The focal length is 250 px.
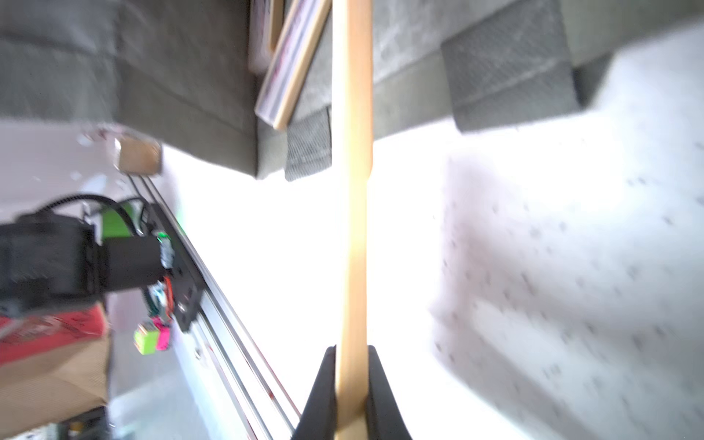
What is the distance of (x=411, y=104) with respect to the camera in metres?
0.124

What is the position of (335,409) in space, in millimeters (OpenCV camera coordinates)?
(-4, 50, 70)

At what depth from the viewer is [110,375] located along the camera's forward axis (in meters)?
0.559

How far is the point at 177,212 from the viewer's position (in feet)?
1.075

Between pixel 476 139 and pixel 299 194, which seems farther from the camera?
pixel 299 194

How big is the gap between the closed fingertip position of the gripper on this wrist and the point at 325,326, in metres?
0.072

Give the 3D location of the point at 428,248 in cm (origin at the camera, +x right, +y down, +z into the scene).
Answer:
(3.9, 1.4, 12.2)

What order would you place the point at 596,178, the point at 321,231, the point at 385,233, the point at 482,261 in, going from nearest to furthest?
the point at 596,178
the point at 482,261
the point at 385,233
the point at 321,231

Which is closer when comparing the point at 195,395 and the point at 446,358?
the point at 446,358

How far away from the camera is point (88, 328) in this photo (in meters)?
0.568

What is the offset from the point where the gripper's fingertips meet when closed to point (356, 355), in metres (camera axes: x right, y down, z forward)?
(0.001, -0.015, -0.027)

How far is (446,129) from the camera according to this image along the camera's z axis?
0.116 metres

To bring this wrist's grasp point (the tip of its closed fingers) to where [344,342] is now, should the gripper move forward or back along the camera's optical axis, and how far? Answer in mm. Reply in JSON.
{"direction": "back", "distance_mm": 27}

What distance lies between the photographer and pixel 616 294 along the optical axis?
0.271 ft

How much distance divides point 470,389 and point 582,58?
12.8 centimetres

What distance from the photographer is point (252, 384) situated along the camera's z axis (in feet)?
0.714

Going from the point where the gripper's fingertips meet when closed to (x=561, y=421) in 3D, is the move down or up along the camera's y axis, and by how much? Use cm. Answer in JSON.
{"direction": "down", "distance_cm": 1.9}

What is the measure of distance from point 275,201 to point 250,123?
6.2 cm

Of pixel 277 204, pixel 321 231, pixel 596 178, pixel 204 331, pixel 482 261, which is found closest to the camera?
pixel 596 178

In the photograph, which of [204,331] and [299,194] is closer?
[299,194]

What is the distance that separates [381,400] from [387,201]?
0.089 meters

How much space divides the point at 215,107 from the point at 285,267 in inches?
4.52

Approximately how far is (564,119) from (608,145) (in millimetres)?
16

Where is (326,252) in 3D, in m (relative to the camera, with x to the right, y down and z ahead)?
(-0.015, 0.021, 0.164)

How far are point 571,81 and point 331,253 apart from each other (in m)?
0.134

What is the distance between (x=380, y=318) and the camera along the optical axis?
0.138 metres

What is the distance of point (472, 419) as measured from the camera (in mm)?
109
